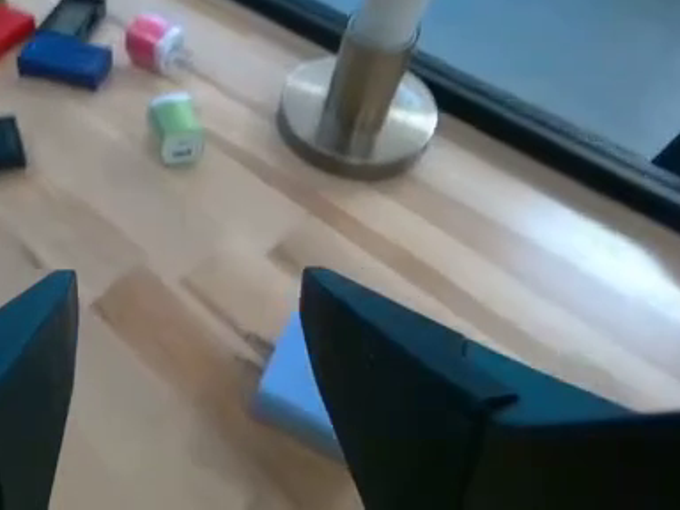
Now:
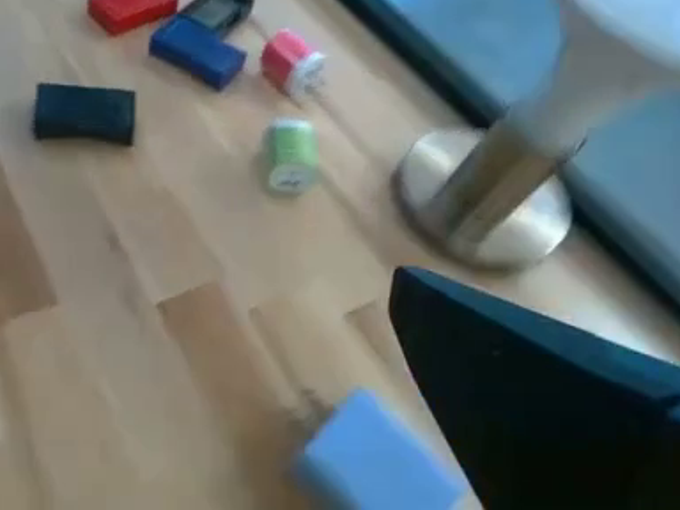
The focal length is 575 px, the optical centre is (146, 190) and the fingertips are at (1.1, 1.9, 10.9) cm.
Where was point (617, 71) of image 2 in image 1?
out of view
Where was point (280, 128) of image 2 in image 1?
[158, 106]
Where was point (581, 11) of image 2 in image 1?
out of view
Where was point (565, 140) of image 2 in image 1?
[404, 35]
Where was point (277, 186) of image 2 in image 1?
[172, 159]
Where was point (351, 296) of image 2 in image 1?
[269, 235]
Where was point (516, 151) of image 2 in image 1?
[367, 58]
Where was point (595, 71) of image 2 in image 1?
out of view
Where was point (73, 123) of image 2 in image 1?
out of view
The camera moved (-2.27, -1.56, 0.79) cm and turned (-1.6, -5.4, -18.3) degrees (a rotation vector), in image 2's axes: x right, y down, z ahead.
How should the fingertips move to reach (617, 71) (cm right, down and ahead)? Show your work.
Match in image 1: out of view, so can't triangulate
Estimated depth ≈ 23.3 cm
Right of the camera ≈ 19.4 cm
Down from the camera ≈ -4.9 cm
From the fingertips = (right, down, depth) - fingertips = (19.4, -4.9, 23.3) - (1.1, 1.9, 10.9) = (18.3, -6.8, 12.4) cm
Between the fingers? no
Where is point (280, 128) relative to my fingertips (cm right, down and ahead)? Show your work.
Match in image 1: (158, 106)
Lens distortion: small
Without the rotation = (158, 106) rotated by (1.6, 5.4, 18.3) degrees = (241, 106)
Disparity in x = 241 - 280 = -39 px
Pixels from centre = 241 - 146 = 95 px
Depth = (focal length * move right - pixels from centre * move ahead) / disparity = (575 * (-2.27) - 95 * 0.79) / (-39) = (-1305.25 - 75.05) / (-39) = -1380.3 / (-39) = 35.4 cm
Right of the camera = (x - centre x) * depth / focal length = (280 - 146) * 35.4 / 575 = 8.2 cm
Down from the camera = (y - centre y) * depth / focal length = (128 - 190) * 35.4 / 575 = -3.8 cm
From the fingertips = (right, down, depth) - fingertips = (8.2, -3.8, 35.4) - (1.1, 1.9, 10.9) = (7.1, -5.7, 24.5) cm
Between the fingers? no
